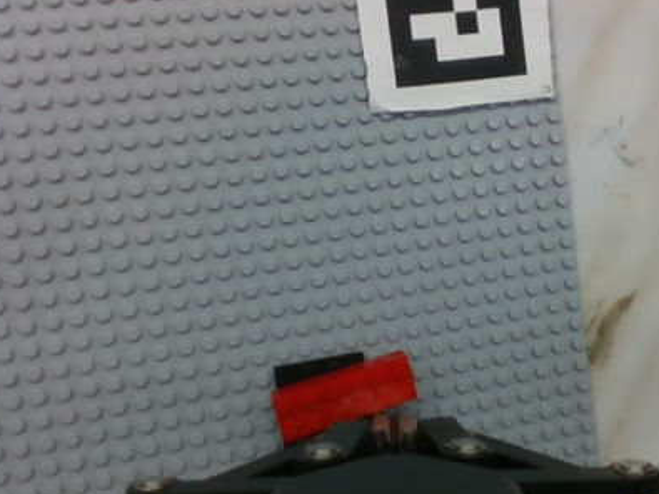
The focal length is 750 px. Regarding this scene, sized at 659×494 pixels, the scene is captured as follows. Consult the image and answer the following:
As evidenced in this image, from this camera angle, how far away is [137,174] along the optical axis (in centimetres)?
26.2

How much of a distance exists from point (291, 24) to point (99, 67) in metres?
0.065

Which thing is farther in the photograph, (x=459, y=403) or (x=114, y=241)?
(x=459, y=403)

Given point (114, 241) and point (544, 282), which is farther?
point (544, 282)

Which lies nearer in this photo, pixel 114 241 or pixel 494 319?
pixel 114 241

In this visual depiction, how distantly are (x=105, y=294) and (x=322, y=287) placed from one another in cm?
7.2

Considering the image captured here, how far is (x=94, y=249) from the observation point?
0.856ft

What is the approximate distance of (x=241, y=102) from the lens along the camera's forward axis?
26.2cm

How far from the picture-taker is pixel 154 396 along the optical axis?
0.268m

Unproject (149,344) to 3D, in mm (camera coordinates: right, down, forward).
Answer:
(-61, 33, 267)

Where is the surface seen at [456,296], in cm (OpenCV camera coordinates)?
(4.7, 1.8, 27.9)

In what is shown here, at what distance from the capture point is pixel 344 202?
0.888 ft

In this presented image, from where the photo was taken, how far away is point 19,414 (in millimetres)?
265

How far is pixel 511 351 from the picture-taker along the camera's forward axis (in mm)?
284

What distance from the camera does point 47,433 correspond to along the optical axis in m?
0.266

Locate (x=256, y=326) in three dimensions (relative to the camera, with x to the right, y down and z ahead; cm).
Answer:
(-2.6, 2.8, 27.1)

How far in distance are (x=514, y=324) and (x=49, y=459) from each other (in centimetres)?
16.9

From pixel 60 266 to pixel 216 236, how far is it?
50 mm

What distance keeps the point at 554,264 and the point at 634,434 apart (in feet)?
0.257

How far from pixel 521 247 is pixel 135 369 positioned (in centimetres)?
14.5

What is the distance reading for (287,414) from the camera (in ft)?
0.855
